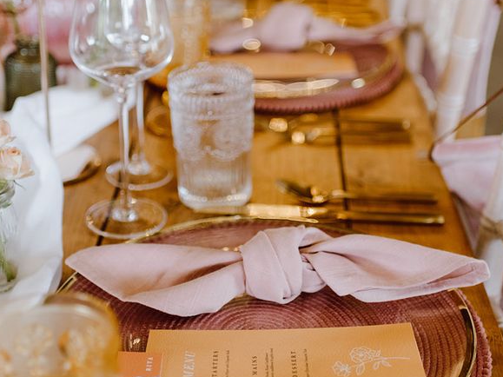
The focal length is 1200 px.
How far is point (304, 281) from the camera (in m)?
0.94
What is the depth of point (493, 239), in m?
1.16
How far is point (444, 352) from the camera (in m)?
0.88
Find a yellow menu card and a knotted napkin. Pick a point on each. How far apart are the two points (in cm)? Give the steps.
Yellow menu card: pixel (278, 367), depth ≈ 85.9 cm
Knotted napkin: pixel (272, 271), depth ≈ 92.7 cm
Difference in the image plane ≈ 7.0 cm
Depth difference = 92.7 − 85.9 = 6.8 cm
Total distance = √(difference in the image plane² + depth difference²) = √(7.0² + 6.8²) = 9.8 cm
